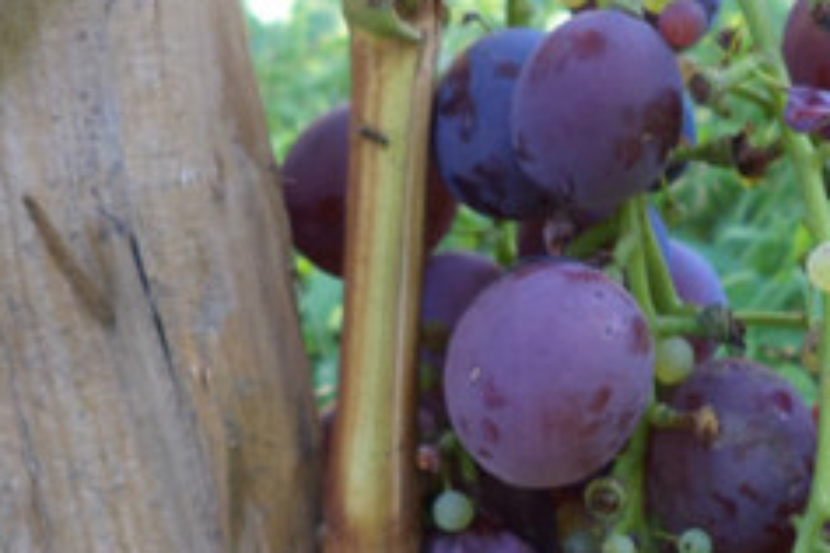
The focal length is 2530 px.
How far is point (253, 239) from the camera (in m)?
0.27
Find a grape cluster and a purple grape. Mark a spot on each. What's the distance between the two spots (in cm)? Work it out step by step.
Grape cluster: pixel (705, 540), depth ≈ 25.7 cm
Purple grape: pixel (548, 372), depth ≈ 24.0 cm
Difference across the image ≈ 2.2 cm
Depth difference = 25.7 − 24.0 = 1.7 cm
Total distance = √(difference across the image² + depth difference²) = √(2.2² + 1.7²) = 2.8 cm
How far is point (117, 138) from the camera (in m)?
0.26
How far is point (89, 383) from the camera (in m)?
0.27
